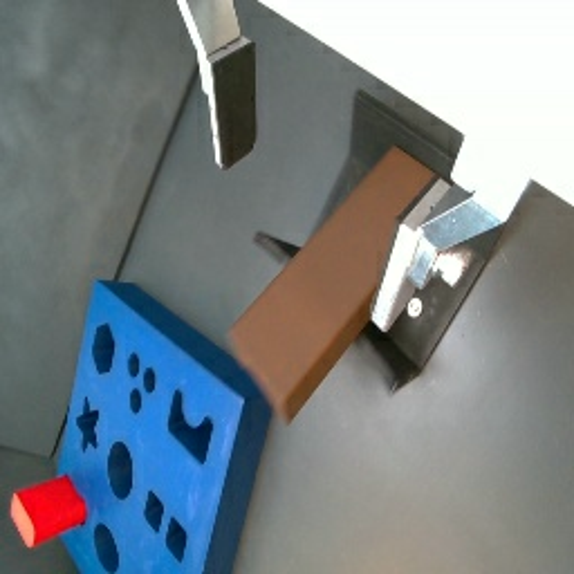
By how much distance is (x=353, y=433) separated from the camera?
0.280 meters

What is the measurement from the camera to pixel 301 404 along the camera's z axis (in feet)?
0.640

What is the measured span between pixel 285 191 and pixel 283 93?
0.236 ft

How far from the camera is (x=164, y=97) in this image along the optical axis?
38.9 centimetres

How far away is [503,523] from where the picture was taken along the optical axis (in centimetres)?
22.5

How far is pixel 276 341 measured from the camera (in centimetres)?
19.3

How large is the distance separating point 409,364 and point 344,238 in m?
0.081

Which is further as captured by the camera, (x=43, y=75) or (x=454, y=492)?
(x=43, y=75)

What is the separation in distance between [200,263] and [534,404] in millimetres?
302

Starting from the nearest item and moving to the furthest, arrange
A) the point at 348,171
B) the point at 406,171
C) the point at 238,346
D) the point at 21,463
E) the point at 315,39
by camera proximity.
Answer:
the point at 238,346, the point at 406,171, the point at 348,171, the point at 315,39, the point at 21,463

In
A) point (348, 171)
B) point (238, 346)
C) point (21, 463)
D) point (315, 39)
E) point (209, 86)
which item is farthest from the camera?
point (21, 463)

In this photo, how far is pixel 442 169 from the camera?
22.5 centimetres

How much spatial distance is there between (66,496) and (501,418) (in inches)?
16.72

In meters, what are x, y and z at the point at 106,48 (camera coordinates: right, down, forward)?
(-0.183, -0.191, 0.366)

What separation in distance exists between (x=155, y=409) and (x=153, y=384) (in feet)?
0.079

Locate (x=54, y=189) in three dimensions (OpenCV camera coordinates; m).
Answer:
(-0.260, -0.087, 0.401)

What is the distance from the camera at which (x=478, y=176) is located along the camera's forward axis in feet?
0.291

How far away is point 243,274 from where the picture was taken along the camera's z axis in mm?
346

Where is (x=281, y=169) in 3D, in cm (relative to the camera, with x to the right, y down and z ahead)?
(0.1, -8.4, 32.9)

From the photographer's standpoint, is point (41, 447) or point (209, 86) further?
point (41, 447)

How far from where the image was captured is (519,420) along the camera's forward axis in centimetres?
22.3

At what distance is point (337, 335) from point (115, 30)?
0.346 m

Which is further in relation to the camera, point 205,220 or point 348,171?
point 205,220
